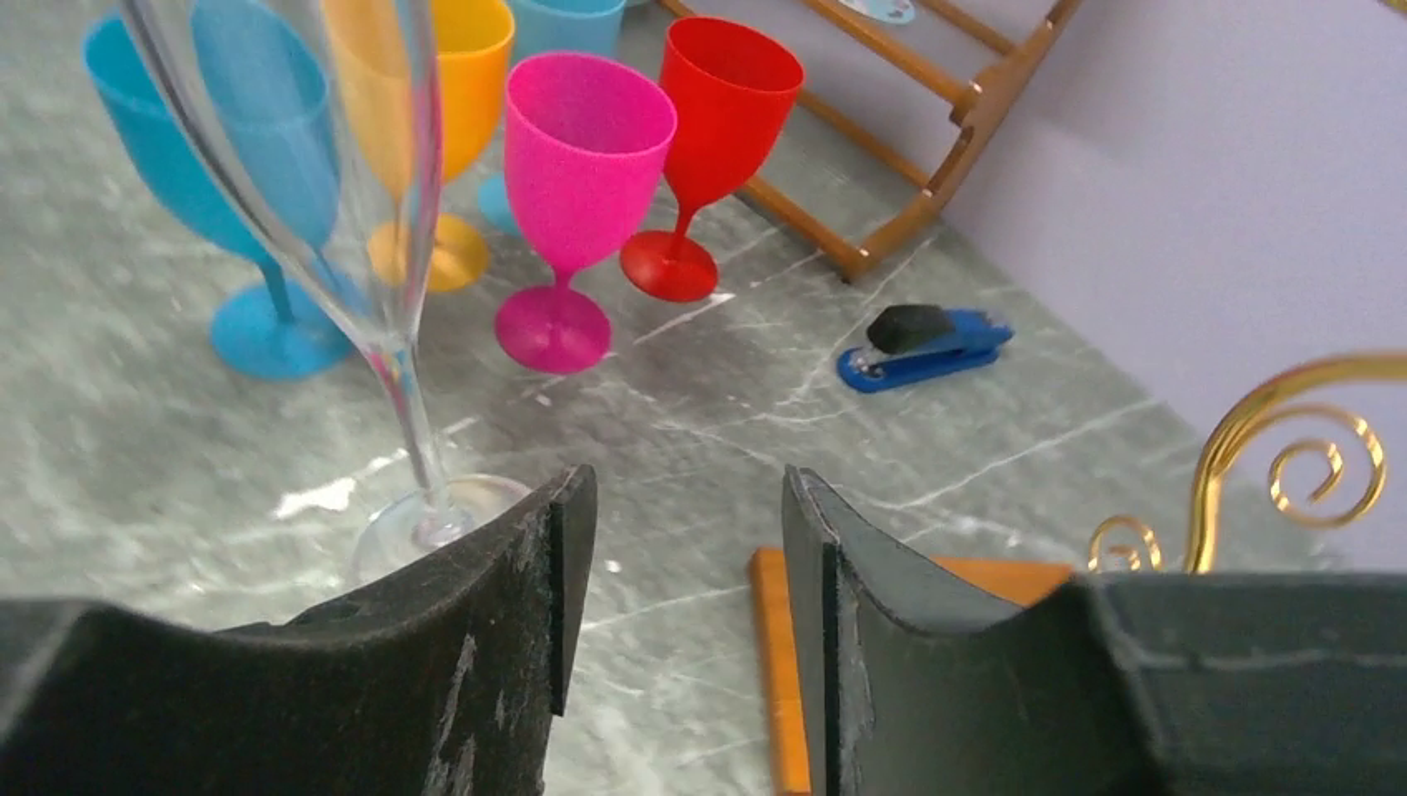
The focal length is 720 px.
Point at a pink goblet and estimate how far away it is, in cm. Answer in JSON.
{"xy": [588, 111], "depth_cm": 38.3}
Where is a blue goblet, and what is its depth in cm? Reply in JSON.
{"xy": [276, 339], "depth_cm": 39.9}
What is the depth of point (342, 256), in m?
0.16
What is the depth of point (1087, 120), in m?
0.58
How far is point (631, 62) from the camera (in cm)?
69.9
